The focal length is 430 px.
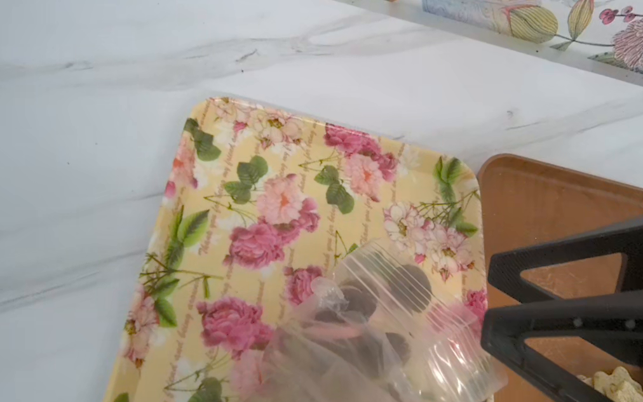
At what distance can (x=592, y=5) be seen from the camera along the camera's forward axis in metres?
0.417

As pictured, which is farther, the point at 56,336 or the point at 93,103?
the point at 93,103

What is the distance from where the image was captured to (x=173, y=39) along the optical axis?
0.327m

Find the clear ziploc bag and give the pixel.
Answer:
(345,362)

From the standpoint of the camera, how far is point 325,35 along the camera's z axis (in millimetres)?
365

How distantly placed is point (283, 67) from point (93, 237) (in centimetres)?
17.6

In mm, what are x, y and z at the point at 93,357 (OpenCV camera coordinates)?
(-118, 76, 231)

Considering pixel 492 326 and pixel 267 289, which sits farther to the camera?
pixel 267 289

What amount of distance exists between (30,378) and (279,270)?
0.438 ft

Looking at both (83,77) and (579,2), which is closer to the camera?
(83,77)

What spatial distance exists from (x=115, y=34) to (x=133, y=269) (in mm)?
164

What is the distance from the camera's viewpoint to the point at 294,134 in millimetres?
308

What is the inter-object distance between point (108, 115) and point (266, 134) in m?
0.100

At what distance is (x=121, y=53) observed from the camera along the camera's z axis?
31.2cm

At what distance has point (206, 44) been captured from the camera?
33.2cm

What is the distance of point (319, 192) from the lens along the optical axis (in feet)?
0.974

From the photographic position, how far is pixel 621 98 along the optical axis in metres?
0.428

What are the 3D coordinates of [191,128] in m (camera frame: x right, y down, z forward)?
(-0.082, -0.043, 0.284)
